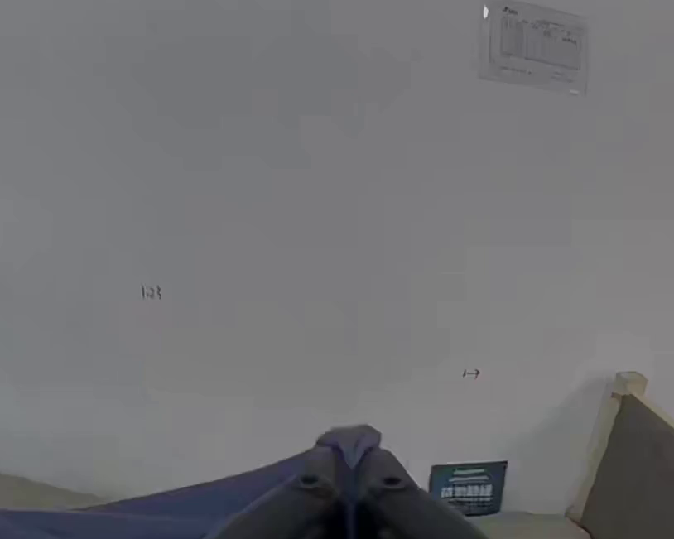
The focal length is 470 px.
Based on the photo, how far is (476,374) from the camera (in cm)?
89.0

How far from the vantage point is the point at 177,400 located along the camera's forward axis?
2.830 feet

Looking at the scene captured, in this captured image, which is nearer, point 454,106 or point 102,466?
point 454,106

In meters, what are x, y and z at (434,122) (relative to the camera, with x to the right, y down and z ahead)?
(0.169, -0.257, 0.784)

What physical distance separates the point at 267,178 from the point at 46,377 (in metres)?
0.61

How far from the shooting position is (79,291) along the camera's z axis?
2.648ft

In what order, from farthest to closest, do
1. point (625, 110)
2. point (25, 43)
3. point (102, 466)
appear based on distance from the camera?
point (102, 466) → point (625, 110) → point (25, 43)

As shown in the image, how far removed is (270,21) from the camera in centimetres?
72.9

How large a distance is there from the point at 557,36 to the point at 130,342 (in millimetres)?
999

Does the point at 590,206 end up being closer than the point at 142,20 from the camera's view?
No

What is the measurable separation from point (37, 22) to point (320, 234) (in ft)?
2.23

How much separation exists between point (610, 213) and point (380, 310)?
19.88 inches

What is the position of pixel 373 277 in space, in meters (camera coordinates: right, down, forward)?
(0.065, 0.015, 0.836)

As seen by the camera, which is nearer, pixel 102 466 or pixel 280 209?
pixel 280 209

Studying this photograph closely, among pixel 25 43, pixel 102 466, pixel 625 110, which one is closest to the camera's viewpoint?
pixel 25 43

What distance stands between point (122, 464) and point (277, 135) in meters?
0.74

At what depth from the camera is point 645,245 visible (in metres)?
0.86

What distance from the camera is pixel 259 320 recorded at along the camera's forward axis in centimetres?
83.9

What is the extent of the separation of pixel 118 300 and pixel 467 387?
0.69 meters

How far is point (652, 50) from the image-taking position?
0.77m

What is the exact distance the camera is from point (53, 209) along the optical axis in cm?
77.2

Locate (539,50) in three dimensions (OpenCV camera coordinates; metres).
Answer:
(0.376, -0.409, 0.763)

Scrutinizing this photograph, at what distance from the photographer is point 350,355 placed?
864 millimetres
